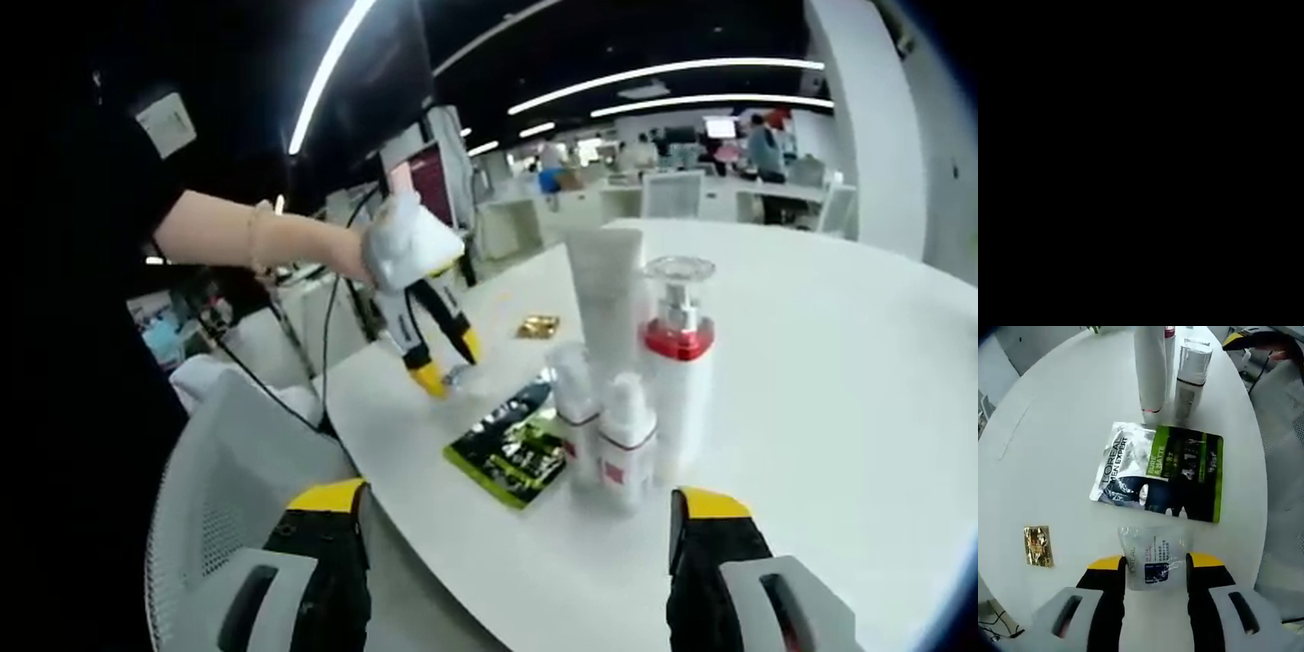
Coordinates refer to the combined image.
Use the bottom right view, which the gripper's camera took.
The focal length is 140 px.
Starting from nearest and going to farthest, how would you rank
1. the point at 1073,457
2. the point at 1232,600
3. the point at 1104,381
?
the point at 1232,600
the point at 1073,457
the point at 1104,381

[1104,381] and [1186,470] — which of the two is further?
[1104,381]

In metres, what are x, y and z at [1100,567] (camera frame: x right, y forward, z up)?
(-0.028, 0.084, -0.052)

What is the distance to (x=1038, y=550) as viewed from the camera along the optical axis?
0.167m

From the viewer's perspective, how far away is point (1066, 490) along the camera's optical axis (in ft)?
0.601

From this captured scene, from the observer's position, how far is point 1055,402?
244 mm

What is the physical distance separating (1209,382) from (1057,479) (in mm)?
330

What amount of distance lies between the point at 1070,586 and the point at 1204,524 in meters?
0.201

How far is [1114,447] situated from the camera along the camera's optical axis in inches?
7.38

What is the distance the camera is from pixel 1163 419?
0.184 meters

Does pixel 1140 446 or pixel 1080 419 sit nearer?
pixel 1140 446

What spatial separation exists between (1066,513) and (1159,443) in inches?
6.13

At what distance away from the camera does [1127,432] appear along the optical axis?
0.623 feet

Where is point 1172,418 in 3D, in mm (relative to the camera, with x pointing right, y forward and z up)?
(43, 185, 102)

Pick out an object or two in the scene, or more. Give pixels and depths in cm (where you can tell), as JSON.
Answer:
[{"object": "clear sachet", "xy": [1150, 555]}, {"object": "counter", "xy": [1050, 455], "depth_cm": 20.4}, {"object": "upright bottles", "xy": [1169, 363]}, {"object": "white tube", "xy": [1149, 367], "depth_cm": 9.8}]

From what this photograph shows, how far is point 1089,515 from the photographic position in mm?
171

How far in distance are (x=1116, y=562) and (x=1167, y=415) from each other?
0.195 m

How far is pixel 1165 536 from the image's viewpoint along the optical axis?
0.121 metres
